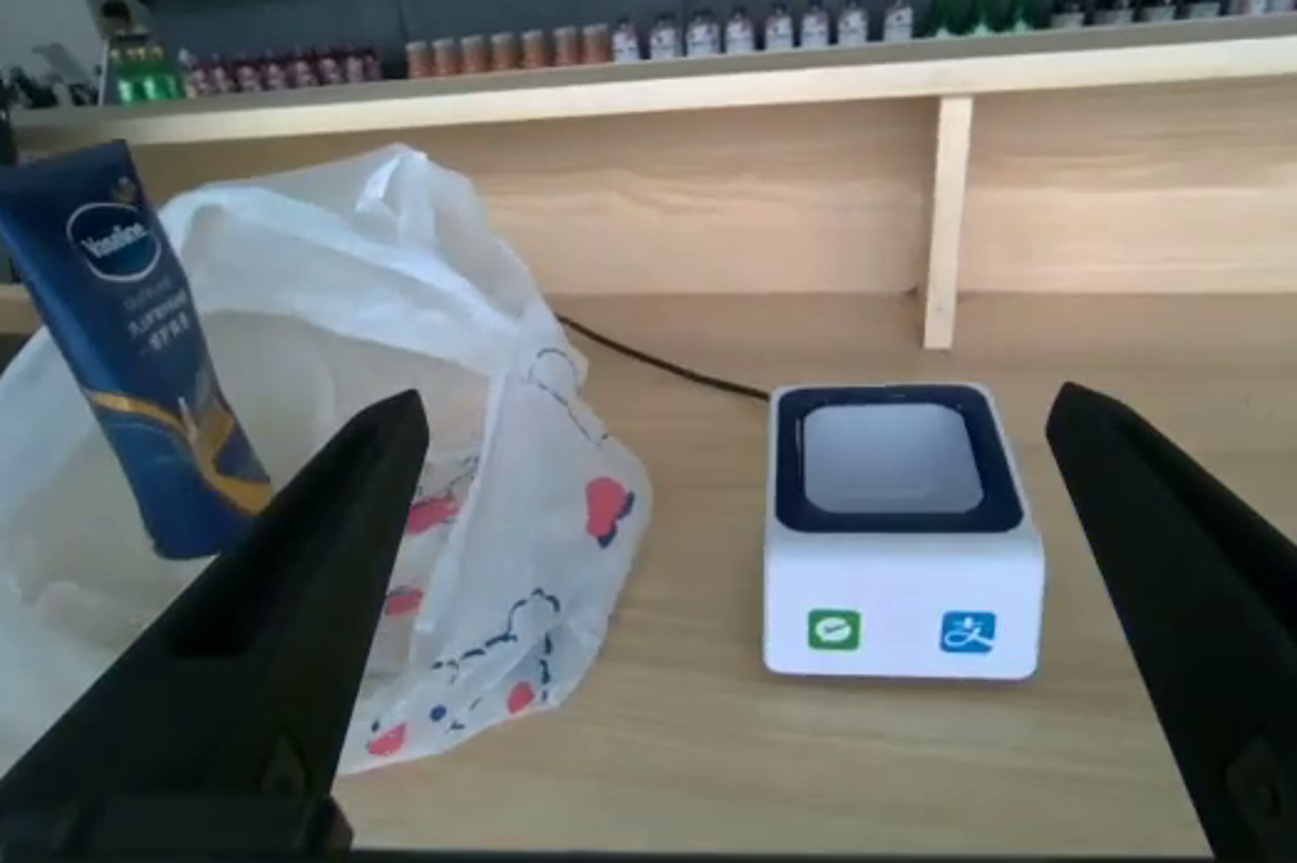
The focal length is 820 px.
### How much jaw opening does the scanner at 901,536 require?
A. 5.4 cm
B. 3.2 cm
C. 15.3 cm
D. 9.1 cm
D.

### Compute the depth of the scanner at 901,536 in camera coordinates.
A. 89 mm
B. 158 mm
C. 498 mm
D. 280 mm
D.

